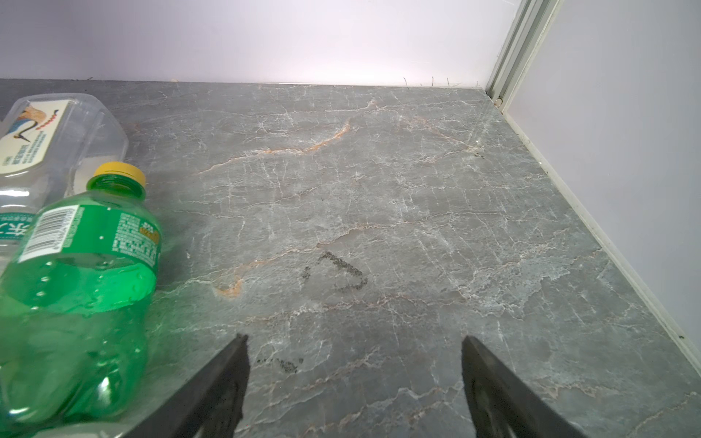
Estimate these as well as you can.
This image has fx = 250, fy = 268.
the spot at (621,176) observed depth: 23.3 cm.
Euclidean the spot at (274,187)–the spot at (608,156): 33.4 cm.
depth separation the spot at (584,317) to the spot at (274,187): 6.4 cm.
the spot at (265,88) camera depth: 36.0 cm.
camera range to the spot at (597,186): 25.1 cm.
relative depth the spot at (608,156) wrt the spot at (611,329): 7.5 cm.
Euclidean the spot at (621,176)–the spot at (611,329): 14.5 cm.
